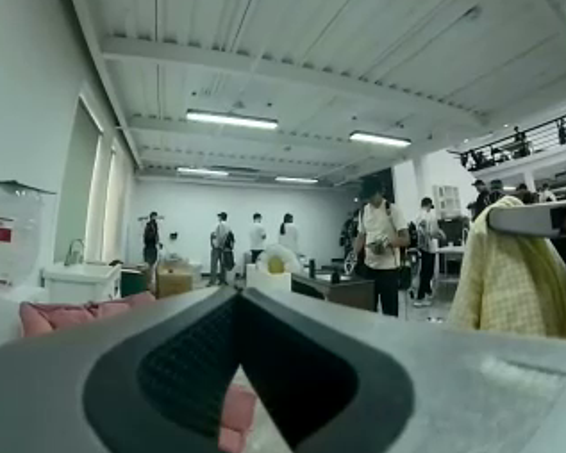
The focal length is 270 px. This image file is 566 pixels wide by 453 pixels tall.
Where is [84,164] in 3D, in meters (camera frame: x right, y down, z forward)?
(-2.367, -0.638, 2.632)

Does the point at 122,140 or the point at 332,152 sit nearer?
the point at 122,140

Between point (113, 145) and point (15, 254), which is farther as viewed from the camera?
point (113, 145)

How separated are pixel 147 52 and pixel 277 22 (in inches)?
47.51

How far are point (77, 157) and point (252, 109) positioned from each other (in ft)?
7.779

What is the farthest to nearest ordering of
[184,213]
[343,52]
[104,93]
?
[184,213] > [104,93] > [343,52]

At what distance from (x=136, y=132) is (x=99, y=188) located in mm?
1212

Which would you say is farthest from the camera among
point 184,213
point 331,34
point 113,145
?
point 184,213

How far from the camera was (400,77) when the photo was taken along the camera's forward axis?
9.092 feet

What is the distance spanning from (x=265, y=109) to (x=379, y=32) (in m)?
1.910

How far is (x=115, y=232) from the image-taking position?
13.889ft

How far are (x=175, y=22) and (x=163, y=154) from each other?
3176mm

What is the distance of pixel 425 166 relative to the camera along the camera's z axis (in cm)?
505.6

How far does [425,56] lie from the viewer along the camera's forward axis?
7.708 feet

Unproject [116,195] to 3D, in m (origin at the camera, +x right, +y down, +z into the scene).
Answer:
(-2.877, -0.436, 4.137)

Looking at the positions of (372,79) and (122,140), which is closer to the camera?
(372,79)

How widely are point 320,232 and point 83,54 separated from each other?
5201 mm

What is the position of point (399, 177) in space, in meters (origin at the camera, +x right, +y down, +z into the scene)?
(2.327, -0.896, 5.247)

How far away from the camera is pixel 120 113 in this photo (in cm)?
292.7

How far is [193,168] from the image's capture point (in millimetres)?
4892

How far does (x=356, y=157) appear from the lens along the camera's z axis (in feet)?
17.173

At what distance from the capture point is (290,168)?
211.04 inches

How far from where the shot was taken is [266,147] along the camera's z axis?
15.702 ft
